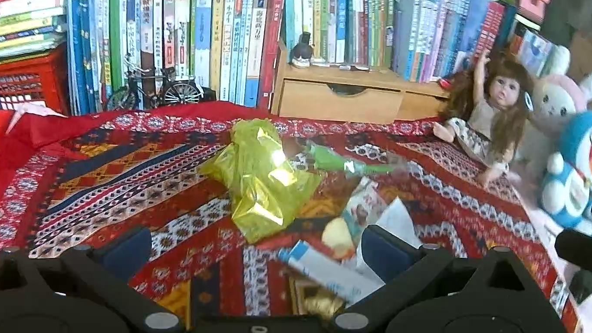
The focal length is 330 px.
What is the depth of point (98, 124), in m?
0.480
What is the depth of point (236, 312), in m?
0.300
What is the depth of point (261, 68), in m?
0.558
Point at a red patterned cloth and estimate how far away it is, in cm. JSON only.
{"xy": [131, 178], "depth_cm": 42.5}
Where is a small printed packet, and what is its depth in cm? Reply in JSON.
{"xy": [362, 204], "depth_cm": 38.8}
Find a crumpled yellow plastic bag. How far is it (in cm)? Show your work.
Location: (261, 178)
Endpoints: (225, 148), (295, 217)
Size in the image = sqrt((295 - 225)^2 + (217 - 148)^2) = 98 px
Actual size ≈ 12.9 cm
Depth = focal length * actual size / size in the image = 330 * 12.9 / 98 = 43.4 cm
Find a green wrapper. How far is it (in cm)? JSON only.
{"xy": [334, 162], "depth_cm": 50.1}
